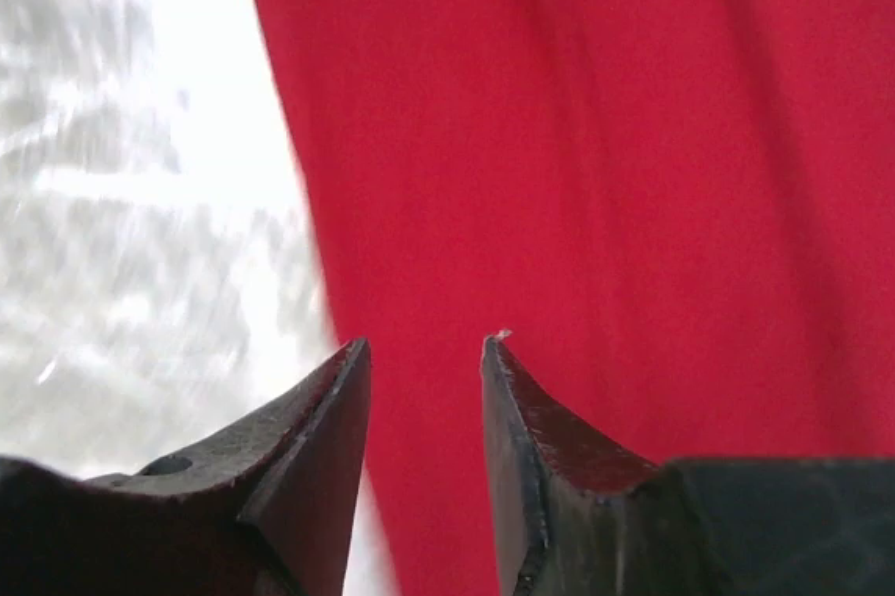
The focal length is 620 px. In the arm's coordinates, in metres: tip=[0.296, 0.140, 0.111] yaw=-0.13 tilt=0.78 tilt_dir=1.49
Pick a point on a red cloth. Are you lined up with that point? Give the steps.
Red cloth: pixel (626, 136)
Where the gripper would land, going straight down: (447, 301)
Error right in the image ≈ 0.069 m
Error up in the image ≈ 0.065 m
Image right, in the arm's axes = (cos(yaw), sin(yaw)) = (cos(-0.13), sin(-0.13)) = (0.992, -0.130)
Image up, in the arm's axes = (-sin(yaw), cos(yaw)) = (0.130, 0.992)
Move = error right · image right + error up · image up = 0.069 · (0.992, -0.130) + 0.065 · (0.130, 0.992) = (0.077, 0.056) m
Target = tip + move = (0.296, 0.140) + (0.077, 0.056) = (0.373, 0.196) m
Distance to move = √(0.077² + 0.056²) = 0.095 m
Lined up (within 0.02 m)? 0.095 ≥ 0.02, so no
